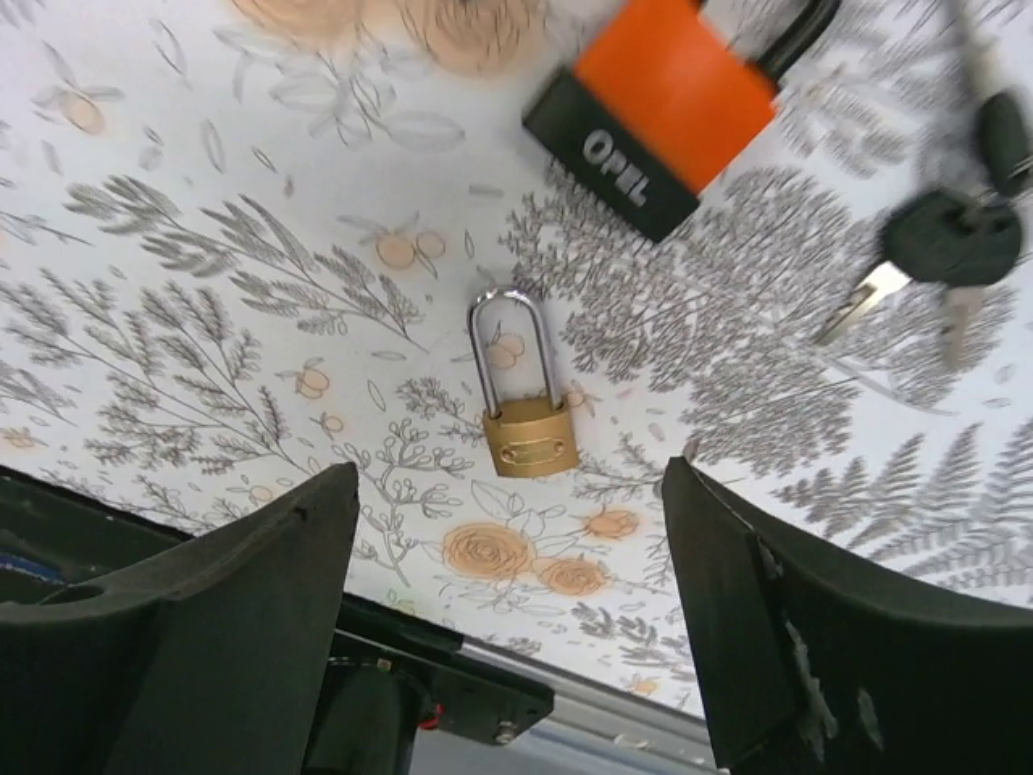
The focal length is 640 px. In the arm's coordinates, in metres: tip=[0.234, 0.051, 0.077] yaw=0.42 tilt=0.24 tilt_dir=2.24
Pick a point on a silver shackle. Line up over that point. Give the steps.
Silver shackle: pixel (514, 294)
Where the gripper would land: (526, 330)
Error right in the image: about -0.004 m
Error up in the image: about 0.014 m
Image right, in the arm's axes = (cos(yaw), sin(yaw)) = (cos(0.42), sin(0.42)) = (0.913, 0.408)
Image up, in the arm's axes = (-sin(yaw), cos(yaw)) = (-0.408, 0.913)
Move = error right * image right + error up * image up = -0.004 * (0.913, 0.408) + 0.014 * (-0.408, 0.913) = (-0.009, 0.011) m
Goal = tip + move = (0.234, 0.051) + (-0.009, 0.011) = (0.225, 0.062) m
Length of the move = sqrt((-0.009)^2 + 0.011^2) = 0.014 m
Lined up before moving (within 0.02 m)? 0.014 < 0.02, so yes
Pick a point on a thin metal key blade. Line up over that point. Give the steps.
Thin metal key blade: pixel (883, 281)
Where the gripper would land: (526, 330)
Error right in the image: about 0.103 m
Error up in the image: about 0.022 m
Image right, in the arm's axes = (cos(yaw), sin(yaw)) = (cos(0.42), sin(0.42)) = (0.913, 0.408)
Image up, in the arm's axes = (-sin(yaw), cos(yaw)) = (-0.408, 0.913)
Move = error right * image right + error up * image up = 0.103 * (0.913, 0.408) + 0.022 * (-0.408, 0.913) = (0.085, 0.062) m
Goal = tip + move = (0.234, 0.051) + (0.085, 0.062) = (0.319, 0.113) m
Length of the move = sqrt(0.085^2 + 0.062^2) = 0.105 m
Lined up before moving (within 0.02 m)? 0.105 >= 0.02, so no
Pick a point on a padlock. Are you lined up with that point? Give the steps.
Padlock: pixel (528, 431)
Where the gripper would land: (526, 330)
Error right in the image: about 0.001 m
Error up in the image: about -0.034 m
Image right, in the arm's axes = (cos(yaw), sin(yaw)) = (cos(0.42), sin(0.42)) = (0.913, 0.408)
Image up, in the arm's axes = (-sin(yaw), cos(yaw)) = (-0.408, 0.913)
Move = error right * image right + error up * image up = 0.001 * (0.913, 0.408) + (-0.034) * (-0.408, 0.913) = (0.015, -0.031) m
Goal = tip + move = (0.234, 0.051) + (0.015, -0.031) = (0.249, 0.020) m
Length of the move = sqrt(0.015^2 + (-0.031)^2) = 0.034 m
Lined up (within 0.02 m)? 0.034 >= 0.02, so no
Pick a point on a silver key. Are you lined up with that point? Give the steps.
Silver key: pixel (962, 302)
Where the gripper would land: (526, 330)
Error right in the image: about 0.128 m
Error up in the image: about 0.015 m
Image right, in the arm's axes = (cos(yaw), sin(yaw)) = (cos(0.42), sin(0.42)) = (0.913, 0.408)
Image up, in the arm's axes = (-sin(yaw), cos(yaw)) = (-0.408, 0.913)
Move = error right * image right + error up * image up = 0.128 * (0.913, 0.408) + 0.015 * (-0.408, 0.913) = (0.111, 0.066) m
Goal = tip + move = (0.234, 0.051) + (0.111, 0.066) = (0.345, 0.117) m
Length of the move = sqrt(0.111^2 + 0.066^2) = 0.129 m
Lined up (within 0.02 m)? 0.129 >= 0.02, so no
